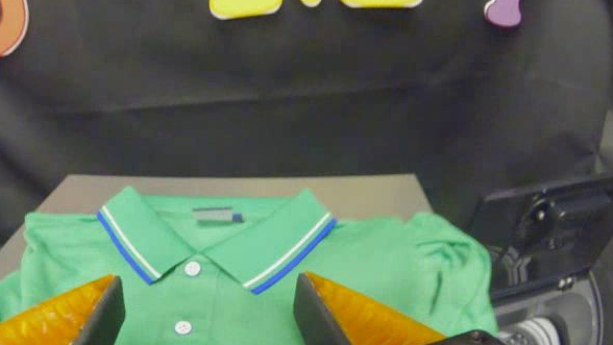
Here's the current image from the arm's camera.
Locate a green polo shirt with one point.
Answer: (x=217, y=335)
From this vantage point, how far off is the desk near (x=373, y=194)?
Answer: 301 millimeters.
From the camera's point of view, which is nearer: pixel (x=396, y=8) or pixel (x=265, y=207)?
Answer: Pixel (x=265, y=207).
